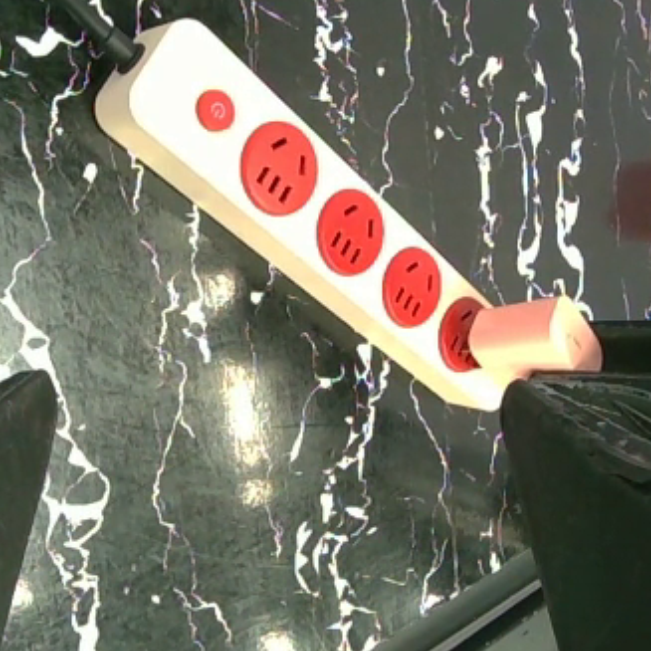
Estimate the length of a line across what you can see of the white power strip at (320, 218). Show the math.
Real size ≈ 5.0 cm
Edge pixels: (280, 269), (355, 175)
Size in pixels = sqrt((355 - 280)^2 + (269 - 175)^2) = 120 px
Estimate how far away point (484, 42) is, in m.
0.412
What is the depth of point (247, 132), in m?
0.294
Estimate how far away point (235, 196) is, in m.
0.293
